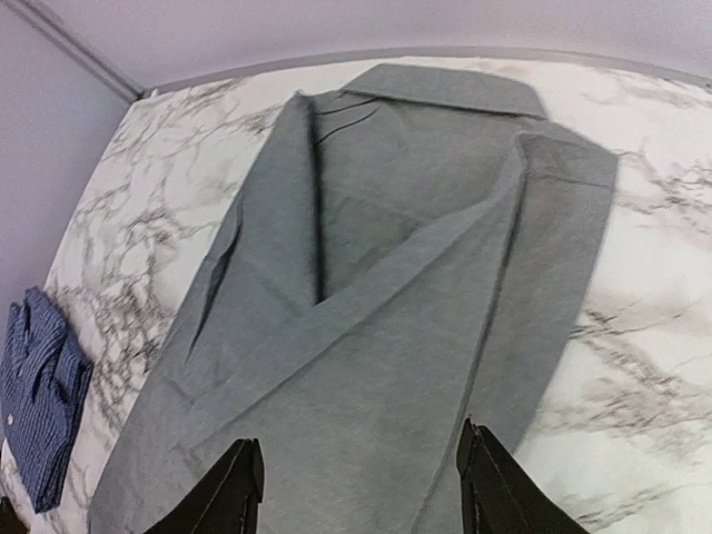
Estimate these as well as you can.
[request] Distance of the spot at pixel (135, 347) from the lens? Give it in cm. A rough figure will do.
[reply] Roughly 32 cm
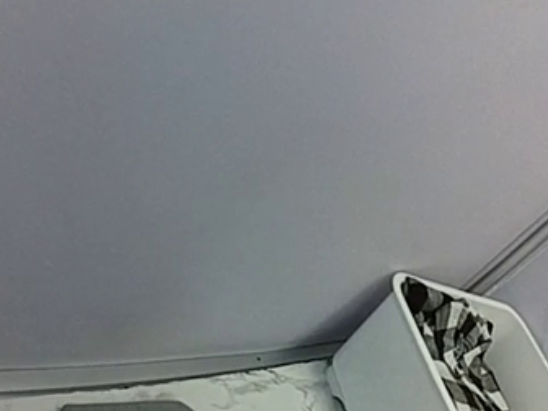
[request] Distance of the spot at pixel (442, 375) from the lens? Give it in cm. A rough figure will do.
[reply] Roughly 62 cm
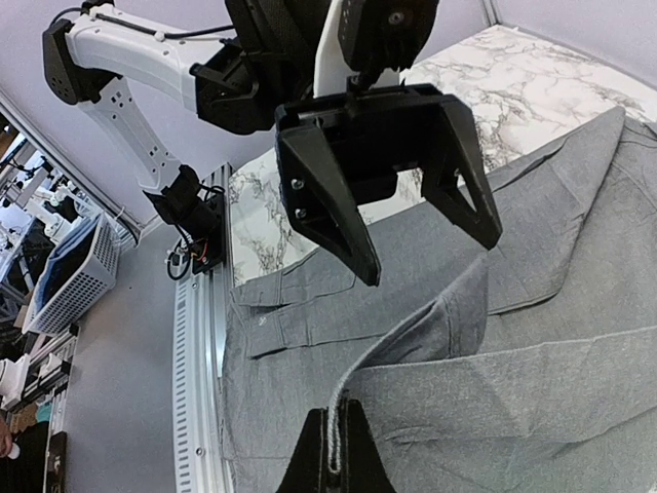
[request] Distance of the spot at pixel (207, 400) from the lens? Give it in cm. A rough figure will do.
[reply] Roughly 40 cm
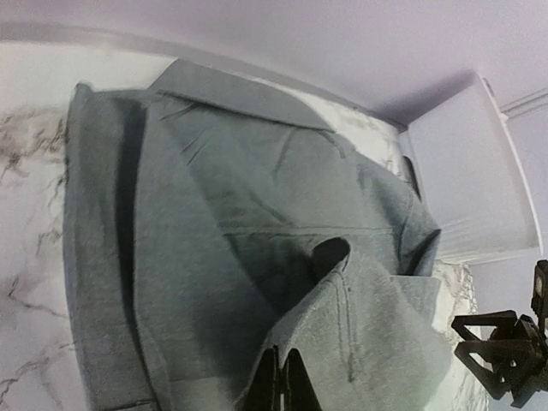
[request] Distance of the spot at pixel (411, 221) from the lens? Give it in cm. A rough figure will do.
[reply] Roughly 31 cm
